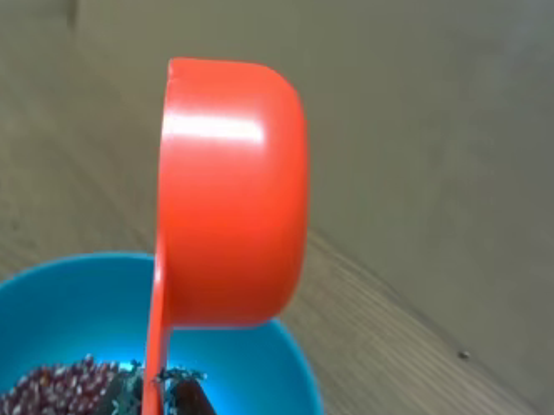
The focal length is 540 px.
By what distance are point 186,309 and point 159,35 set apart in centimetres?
63.5

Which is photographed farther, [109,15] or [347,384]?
[109,15]

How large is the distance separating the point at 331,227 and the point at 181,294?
0.429 metres

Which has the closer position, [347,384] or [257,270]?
[257,270]

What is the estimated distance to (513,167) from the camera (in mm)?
393

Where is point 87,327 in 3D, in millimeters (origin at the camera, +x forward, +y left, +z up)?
(292, 107, -68)

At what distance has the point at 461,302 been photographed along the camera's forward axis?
44.6 centimetres

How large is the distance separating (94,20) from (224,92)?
0.796 meters

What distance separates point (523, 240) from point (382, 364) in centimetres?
12.8

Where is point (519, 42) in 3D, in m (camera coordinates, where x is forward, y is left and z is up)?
(0.372, -0.148, 0.103)

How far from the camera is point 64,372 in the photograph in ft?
0.899

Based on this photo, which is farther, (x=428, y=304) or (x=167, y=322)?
(x=428, y=304)

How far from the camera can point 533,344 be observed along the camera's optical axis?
0.411 m

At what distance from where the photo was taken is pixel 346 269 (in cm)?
50.3

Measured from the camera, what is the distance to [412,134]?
1.455ft

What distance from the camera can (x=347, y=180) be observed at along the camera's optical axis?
50.0cm

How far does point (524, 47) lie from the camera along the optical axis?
0.372m

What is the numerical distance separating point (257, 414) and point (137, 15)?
59.2cm

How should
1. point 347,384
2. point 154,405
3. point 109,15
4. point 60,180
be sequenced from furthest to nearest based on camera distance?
point 109,15 → point 60,180 → point 347,384 → point 154,405

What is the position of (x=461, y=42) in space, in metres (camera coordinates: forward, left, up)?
(0.399, -0.122, 0.113)

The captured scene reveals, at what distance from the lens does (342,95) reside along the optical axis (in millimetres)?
484

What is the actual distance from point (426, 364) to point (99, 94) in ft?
1.636

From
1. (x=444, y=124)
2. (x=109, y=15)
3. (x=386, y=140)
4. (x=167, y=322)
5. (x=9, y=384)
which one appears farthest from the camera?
(x=109, y=15)
